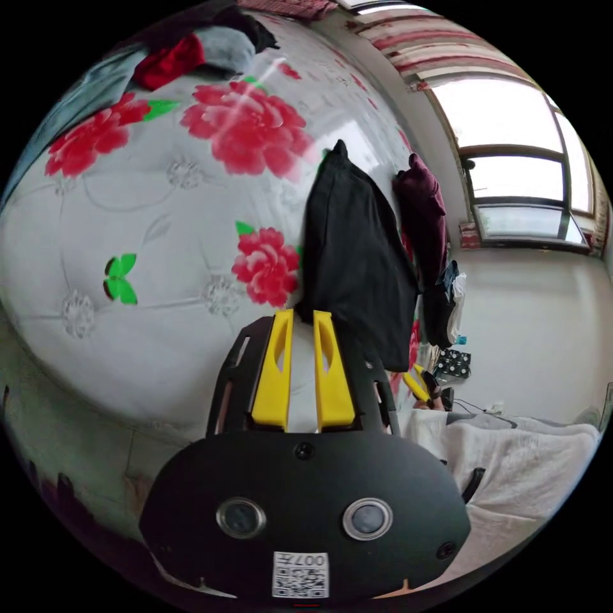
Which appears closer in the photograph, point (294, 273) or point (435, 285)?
point (294, 273)

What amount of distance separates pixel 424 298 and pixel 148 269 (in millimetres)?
1024

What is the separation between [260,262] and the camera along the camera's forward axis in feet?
0.641

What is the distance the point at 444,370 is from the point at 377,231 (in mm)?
1678

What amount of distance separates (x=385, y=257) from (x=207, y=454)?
493 millimetres

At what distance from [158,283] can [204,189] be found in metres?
0.108

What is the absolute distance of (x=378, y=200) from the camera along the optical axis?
1.265ft

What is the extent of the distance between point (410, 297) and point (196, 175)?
2.190 feet

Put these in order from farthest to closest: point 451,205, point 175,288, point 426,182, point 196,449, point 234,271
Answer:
point 451,205 > point 426,182 > point 234,271 > point 175,288 > point 196,449

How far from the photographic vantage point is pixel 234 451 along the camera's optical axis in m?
0.044

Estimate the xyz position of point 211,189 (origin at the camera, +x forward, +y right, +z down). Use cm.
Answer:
(14.8, -10.3, -13.1)

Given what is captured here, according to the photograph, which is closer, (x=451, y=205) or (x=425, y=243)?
(x=425, y=243)

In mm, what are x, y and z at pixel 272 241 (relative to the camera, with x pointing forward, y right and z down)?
(205, -42, -86)

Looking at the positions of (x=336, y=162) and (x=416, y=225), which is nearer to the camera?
(x=336, y=162)

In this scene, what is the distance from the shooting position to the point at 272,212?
0.201 metres

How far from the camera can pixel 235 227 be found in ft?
0.563

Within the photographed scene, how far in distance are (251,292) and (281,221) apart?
101 mm

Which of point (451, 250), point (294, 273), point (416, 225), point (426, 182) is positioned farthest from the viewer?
point (451, 250)

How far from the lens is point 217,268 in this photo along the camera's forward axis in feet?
0.530

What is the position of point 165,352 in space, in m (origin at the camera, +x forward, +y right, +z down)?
(0.128, -0.127, 0.036)

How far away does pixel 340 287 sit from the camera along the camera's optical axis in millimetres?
290

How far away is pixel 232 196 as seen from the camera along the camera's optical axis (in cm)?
16.5

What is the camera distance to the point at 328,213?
0.848 ft
